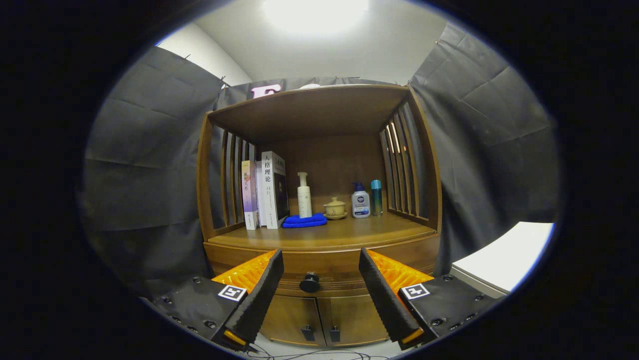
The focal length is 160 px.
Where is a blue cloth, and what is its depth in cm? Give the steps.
Location: (311, 221)
Edges: (283, 222), (326, 218)
Size in the image = sqrt((326 - 283)^2 + (222 - 218)^2) = 43 px
Real size ≈ 12.4 cm
Depth = focal length * real size / size in the image = 160 * 12.4 / 43 = 46.1 cm
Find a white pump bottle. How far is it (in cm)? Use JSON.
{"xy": [302, 189], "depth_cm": 53.7}
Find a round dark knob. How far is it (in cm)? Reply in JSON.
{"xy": [309, 284], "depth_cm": 22.3}
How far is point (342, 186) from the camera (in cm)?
63.7
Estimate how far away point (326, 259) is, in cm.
26.1
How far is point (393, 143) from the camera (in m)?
0.490
